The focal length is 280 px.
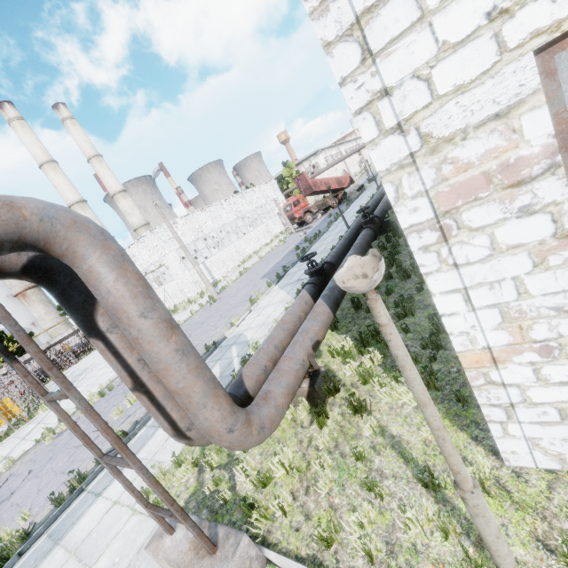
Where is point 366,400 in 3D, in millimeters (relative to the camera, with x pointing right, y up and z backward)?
(1439, -2045, -4977)

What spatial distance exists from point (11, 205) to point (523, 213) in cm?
451

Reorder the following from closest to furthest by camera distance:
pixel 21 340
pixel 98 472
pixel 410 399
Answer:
pixel 21 340, pixel 410 399, pixel 98 472

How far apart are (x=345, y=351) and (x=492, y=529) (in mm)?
4376

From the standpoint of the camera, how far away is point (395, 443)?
430cm

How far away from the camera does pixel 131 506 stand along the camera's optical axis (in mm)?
6109

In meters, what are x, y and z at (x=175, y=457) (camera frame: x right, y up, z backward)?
(-2.42, -3.86, -6.32)

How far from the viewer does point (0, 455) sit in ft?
49.0

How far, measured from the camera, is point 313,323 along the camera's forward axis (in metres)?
6.48

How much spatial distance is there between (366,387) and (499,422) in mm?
2682

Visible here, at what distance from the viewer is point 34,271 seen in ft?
12.0

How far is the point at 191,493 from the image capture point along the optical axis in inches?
219

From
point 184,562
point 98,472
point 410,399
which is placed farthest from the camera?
point 98,472

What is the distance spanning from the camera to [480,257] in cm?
243

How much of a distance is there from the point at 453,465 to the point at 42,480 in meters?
13.1

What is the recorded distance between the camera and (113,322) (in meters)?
4.11

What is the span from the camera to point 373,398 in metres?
5.29

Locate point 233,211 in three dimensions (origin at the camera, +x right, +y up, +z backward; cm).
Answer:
(-654, 944, -3706)

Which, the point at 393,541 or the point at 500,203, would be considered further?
the point at 393,541

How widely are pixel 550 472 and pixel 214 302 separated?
20439 millimetres

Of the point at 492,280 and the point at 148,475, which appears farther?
the point at 148,475

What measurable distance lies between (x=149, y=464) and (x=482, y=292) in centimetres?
824

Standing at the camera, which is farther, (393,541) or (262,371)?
(262,371)
